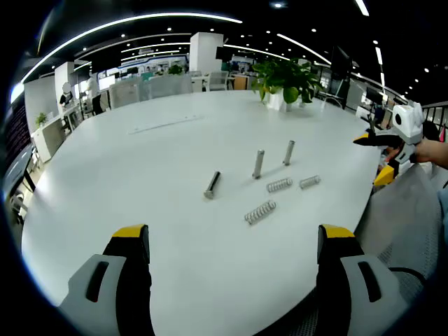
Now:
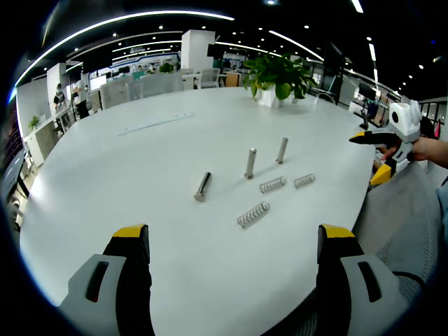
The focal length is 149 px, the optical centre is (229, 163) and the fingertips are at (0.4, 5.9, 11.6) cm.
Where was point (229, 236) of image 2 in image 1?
[236, 233]
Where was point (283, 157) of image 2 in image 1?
[290, 159]
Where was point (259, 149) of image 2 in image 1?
[266, 150]
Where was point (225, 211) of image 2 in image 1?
[232, 209]
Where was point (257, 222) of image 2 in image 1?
[263, 219]
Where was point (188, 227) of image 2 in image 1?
[196, 224]
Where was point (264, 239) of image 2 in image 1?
[270, 236]
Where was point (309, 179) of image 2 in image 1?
[314, 180]
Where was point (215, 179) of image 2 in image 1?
[224, 178]
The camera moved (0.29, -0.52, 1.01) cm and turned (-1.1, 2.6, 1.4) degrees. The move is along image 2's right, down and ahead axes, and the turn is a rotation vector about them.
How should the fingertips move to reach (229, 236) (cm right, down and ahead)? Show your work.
Match in image 1: (236, 233)
Lens distortion: small
With the camera's turn undone = (236, 233) rotated by (1.1, -2.6, -1.4) degrees = (231, 229)
Disparity in y = 229 - 236 = -7 px, too small to triangulate
Depth ≈ 17.5 cm
Right of the camera ≈ 0.0 cm
Down from the camera ≈ 9.4 cm
From the fingertips = (right, down, depth) - fingertips = (0.0, 9.4, 17.5) - (0.4, 5.9, 11.6) = (-0.4, 3.5, 5.9) cm
Between the fingers? no
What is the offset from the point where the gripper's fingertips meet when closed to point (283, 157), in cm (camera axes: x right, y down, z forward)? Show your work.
Match in image 1: (290, 159)
Lens distortion: small
With the camera's turn undone = (290, 159) rotated by (1.1, -2.6, -1.4) degrees = (282, 155)
Disparity in y = 155 - 157 = -2 px, too small to triangulate
Depth ≈ 33.1 cm
Right of the camera ≈ 12.6 cm
Down from the camera ≈ -1.4 cm
From the fingertips = (right, down, depth) - fingertips = (12.6, -1.4, 33.1) - (0.4, 5.9, 11.6) = (12.2, -7.3, 21.5) cm
Between the fingers? no
